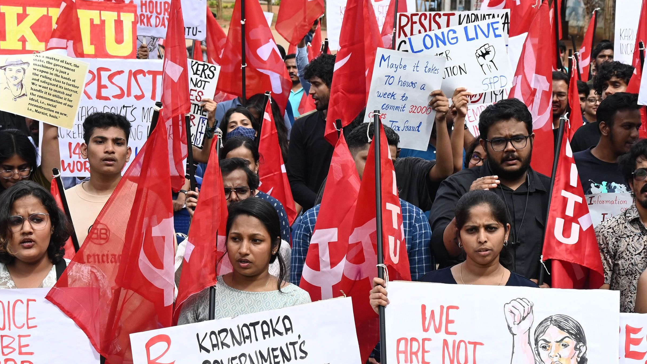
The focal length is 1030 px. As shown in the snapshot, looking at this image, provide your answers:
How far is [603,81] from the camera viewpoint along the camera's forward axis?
29.1 feet

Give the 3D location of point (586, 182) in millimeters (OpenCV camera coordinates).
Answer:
(1648, 2, 6565)

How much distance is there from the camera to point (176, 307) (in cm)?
483

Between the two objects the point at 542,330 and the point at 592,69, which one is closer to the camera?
the point at 542,330

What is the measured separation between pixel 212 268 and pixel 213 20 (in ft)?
21.6

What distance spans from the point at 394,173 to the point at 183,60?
7.70ft

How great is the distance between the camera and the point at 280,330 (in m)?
4.48

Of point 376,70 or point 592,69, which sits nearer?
point 376,70

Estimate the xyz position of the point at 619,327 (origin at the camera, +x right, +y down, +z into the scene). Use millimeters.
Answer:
(1263, 621, 4465)

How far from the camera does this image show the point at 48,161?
273 inches

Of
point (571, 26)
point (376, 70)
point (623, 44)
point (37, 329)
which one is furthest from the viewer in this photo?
point (571, 26)

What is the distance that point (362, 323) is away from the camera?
203 inches

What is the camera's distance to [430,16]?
8767mm

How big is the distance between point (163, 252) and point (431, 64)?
9.66 feet

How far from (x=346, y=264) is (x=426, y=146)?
2.07 m

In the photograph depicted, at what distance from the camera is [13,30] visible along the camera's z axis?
8.24m

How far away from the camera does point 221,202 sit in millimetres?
4959

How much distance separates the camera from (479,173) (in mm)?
5719

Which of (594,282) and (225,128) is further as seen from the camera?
(225,128)

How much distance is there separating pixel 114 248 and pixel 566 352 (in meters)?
2.07

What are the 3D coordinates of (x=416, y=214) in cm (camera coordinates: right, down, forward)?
(49, 17, 555)

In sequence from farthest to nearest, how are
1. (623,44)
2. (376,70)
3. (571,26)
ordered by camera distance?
1. (571,26)
2. (623,44)
3. (376,70)

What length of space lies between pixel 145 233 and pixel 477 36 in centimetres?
370
